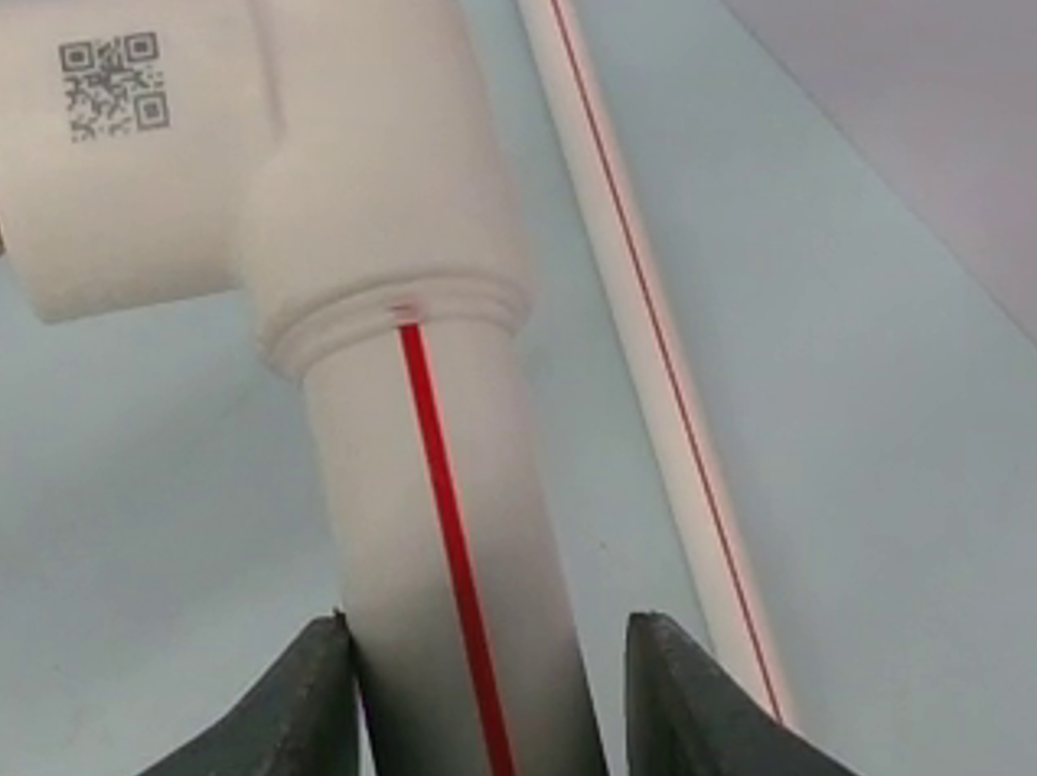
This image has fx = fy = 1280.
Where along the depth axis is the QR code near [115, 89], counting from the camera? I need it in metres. roughly 0.152 metres
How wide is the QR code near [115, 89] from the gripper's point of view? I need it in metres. roughly 0.011 metres
